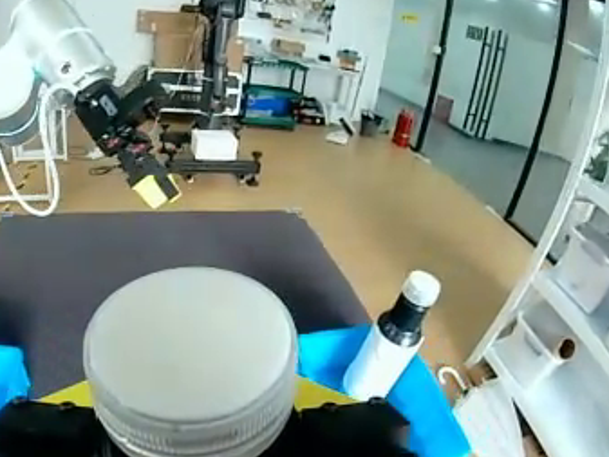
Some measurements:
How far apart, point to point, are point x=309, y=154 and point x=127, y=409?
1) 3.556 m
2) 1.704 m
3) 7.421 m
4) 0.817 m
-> 1) 3.556 m
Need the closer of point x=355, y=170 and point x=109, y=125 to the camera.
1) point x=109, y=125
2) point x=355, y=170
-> 1) point x=109, y=125
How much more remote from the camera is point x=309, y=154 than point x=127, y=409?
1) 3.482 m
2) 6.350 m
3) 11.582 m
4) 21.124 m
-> 1) 3.482 m
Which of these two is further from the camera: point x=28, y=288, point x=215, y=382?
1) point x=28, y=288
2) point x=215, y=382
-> 1) point x=28, y=288
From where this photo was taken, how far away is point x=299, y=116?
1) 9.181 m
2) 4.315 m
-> 2) 4.315 m
